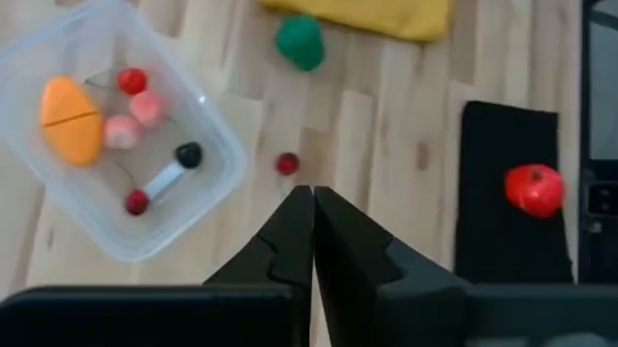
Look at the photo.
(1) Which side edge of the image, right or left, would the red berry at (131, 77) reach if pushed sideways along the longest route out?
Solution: right
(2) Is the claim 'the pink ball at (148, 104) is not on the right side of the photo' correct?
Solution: yes
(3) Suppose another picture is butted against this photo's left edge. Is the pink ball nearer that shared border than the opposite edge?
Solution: yes
